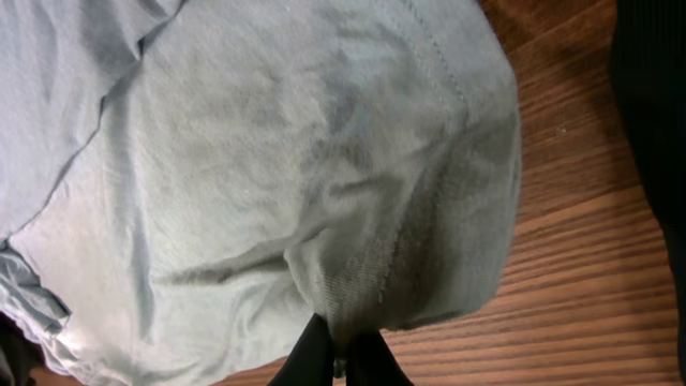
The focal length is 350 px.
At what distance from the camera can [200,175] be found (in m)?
0.183

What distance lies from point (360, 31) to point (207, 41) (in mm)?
67

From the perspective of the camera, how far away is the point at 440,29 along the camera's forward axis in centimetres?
10.6

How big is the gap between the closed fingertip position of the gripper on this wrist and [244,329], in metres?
0.173

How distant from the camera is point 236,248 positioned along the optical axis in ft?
0.654

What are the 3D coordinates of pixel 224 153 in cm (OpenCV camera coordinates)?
(-5.6, -1.9, 16.9)

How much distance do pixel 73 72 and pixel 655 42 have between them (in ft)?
0.780

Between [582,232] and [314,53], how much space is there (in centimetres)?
11.4

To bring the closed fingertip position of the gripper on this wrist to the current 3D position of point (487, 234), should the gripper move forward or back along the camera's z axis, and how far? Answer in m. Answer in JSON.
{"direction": "forward", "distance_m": 0.033}

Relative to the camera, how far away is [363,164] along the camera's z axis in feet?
0.457

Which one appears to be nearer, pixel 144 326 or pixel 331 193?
pixel 331 193

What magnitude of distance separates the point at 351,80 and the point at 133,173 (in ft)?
0.501

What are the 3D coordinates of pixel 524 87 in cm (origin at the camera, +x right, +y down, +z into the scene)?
(5.7, -3.2, 10.6)

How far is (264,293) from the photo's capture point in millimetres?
210

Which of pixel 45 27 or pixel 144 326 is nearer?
pixel 45 27

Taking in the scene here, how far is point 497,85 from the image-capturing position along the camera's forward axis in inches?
4.23

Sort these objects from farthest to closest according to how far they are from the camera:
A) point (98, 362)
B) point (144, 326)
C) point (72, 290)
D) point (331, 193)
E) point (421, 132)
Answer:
point (98, 362), point (72, 290), point (144, 326), point (331, 193), point (421, 132)

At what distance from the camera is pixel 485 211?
125mm

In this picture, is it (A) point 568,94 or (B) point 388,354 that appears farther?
(A) point 568,94

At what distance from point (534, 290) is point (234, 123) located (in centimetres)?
14.6

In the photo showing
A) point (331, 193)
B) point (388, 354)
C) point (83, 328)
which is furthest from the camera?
point (83, 328)

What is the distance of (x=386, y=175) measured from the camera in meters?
0.137

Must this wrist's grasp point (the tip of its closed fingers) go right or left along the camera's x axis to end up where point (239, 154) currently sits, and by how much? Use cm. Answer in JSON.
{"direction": "left", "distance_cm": 4.7}

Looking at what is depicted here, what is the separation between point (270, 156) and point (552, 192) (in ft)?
0.368

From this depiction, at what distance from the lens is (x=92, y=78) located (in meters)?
0.177

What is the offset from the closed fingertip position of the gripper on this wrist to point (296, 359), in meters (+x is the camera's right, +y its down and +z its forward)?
(-0.007, -0.005, -0.033)

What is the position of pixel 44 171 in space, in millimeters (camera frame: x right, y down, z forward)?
(-211, -15, 246)
